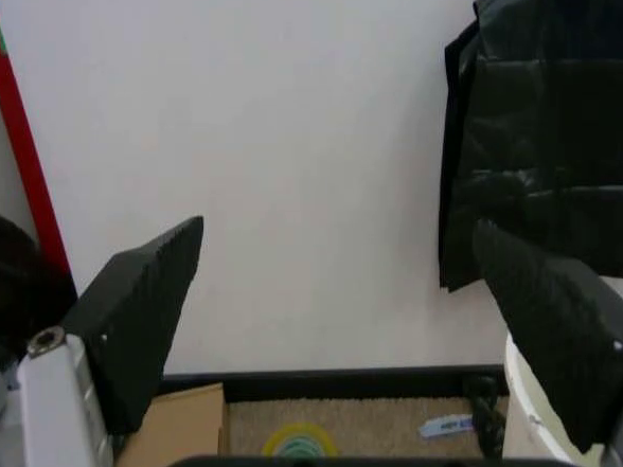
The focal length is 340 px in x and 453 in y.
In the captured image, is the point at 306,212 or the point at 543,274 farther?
the point at 306,212

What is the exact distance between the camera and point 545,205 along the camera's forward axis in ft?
1.548

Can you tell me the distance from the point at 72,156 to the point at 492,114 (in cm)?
55.5

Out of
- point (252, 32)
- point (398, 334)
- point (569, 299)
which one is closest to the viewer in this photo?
point (569, 299)

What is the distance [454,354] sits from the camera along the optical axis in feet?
1.838

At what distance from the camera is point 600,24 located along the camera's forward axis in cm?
38.6

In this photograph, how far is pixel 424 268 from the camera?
0.510 meters

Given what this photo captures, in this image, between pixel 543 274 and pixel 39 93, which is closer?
pixel 543 274

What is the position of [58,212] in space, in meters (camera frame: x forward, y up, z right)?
(0.496, 0.023, -0.370)

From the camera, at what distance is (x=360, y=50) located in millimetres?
419

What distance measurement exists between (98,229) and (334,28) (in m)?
0.395

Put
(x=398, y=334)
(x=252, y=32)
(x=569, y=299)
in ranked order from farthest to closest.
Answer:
1. (x=398, y=334)
2. (x=252, y=32)
3. (x=569, y=299)

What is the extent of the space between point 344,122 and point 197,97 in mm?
192

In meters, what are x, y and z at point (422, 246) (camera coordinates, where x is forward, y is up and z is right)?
(0.498, -0.014, 0.161)

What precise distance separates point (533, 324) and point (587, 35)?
0.433 m

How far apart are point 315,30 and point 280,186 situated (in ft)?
0.514

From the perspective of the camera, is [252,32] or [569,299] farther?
[252,32]

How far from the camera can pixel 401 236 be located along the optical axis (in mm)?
494

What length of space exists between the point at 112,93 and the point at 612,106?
631 millimetres

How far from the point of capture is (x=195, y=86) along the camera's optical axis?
0.435 m

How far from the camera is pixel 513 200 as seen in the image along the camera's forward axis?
0.466 meters

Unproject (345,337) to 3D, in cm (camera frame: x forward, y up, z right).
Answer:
(55.0, -12.4, 5.6)

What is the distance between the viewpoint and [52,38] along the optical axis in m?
0.421
